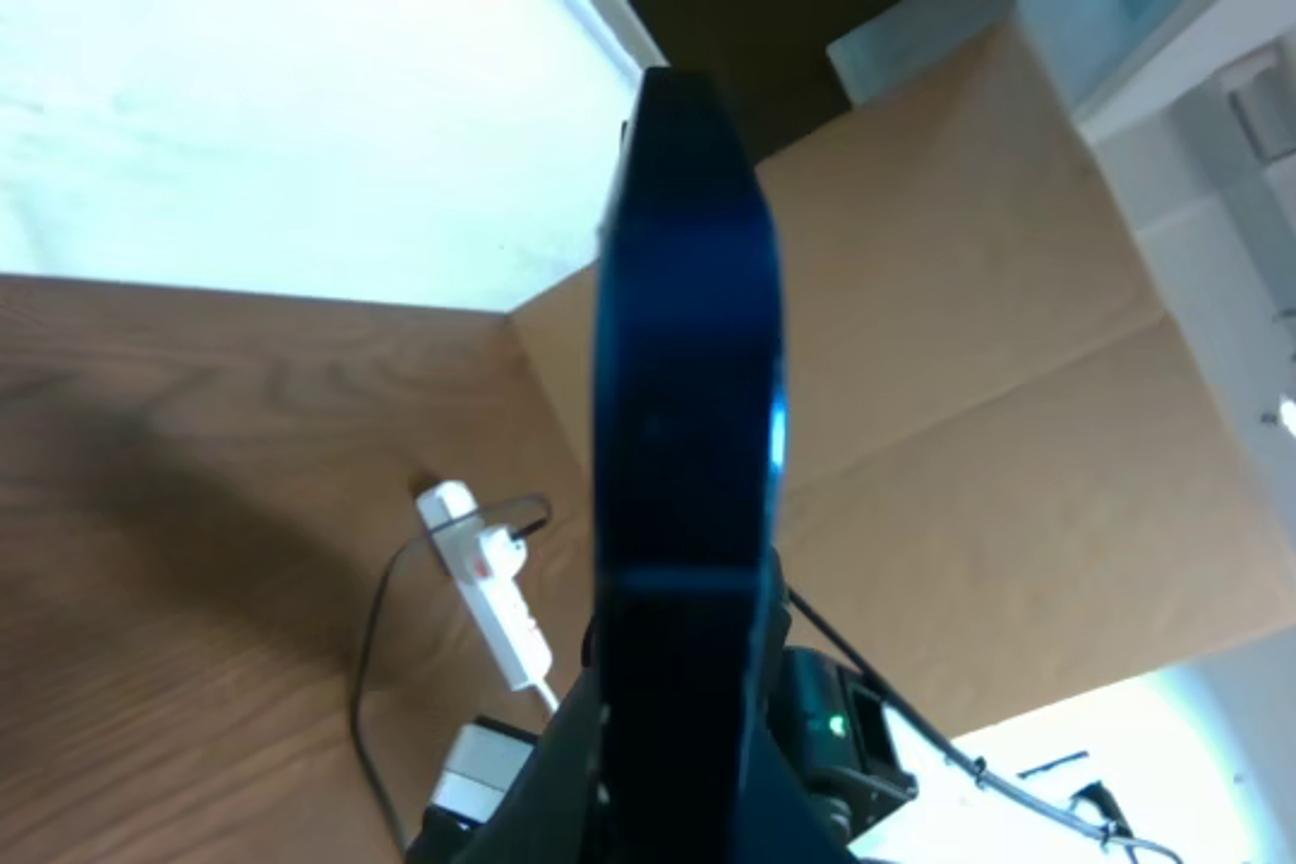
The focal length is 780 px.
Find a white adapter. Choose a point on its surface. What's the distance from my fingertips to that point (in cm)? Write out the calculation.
Where the fingertips would meet: at (655, 708), depth ≈ 9.5 cm
White adapter: at (483, 553), depth ≈ 70.5 cm
Ahead = object depth − fingertip depth = 70.5 − 9.5 = 61.0 cm
Right of the fingertips ≈ -16.1 cm
Down from the fingertips ≈ 7.5 cm
Total distance = √(ahead² + right² + down²) = √(61.0² + (-16.1)² + 7.5²) = 63.5 cm
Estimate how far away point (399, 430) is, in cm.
76.2
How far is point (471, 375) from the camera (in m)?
0.962
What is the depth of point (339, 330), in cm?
74.7
